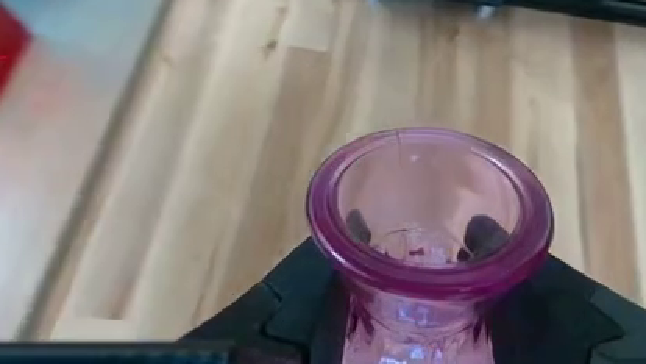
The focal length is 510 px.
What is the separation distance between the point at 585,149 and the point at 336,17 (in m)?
0.246

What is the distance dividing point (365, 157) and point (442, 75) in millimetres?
370

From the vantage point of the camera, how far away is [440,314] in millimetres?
71

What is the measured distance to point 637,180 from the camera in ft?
1.266

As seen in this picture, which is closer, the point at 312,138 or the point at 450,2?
the point at 312,138

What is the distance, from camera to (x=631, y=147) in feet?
1.305

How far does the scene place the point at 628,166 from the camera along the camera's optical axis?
391mm

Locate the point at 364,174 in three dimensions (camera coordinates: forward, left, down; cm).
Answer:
(8.5, -0.7, -0.1)

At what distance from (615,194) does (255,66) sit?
315 millimetres

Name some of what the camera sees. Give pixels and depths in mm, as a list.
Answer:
- held pink vase [429, 208]: 90 mm
- shelf [58, 138]: 243 mm

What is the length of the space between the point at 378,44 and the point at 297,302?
1.318 feet

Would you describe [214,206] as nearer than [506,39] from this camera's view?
Yes

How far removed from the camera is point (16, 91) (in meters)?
0.253

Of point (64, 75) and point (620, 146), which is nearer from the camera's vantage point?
point (64, 75)

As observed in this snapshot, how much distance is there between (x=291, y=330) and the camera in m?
0.064

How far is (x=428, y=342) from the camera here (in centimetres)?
8.6

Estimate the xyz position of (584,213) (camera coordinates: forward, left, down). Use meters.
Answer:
(0.376, -0.204, 0.025)

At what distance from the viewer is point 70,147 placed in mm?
241
